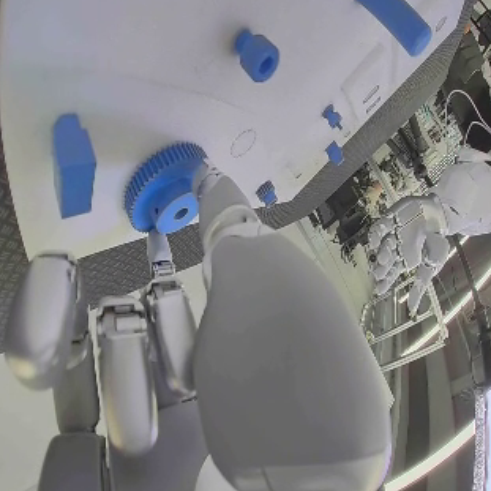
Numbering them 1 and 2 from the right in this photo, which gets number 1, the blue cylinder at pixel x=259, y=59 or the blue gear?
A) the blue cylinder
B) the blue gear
A)
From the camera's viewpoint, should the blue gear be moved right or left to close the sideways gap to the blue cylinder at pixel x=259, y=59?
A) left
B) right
B)
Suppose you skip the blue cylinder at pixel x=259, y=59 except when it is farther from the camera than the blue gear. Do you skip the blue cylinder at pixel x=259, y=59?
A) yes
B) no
A)
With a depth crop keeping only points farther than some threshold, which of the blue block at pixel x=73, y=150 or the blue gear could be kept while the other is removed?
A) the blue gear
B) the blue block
A)
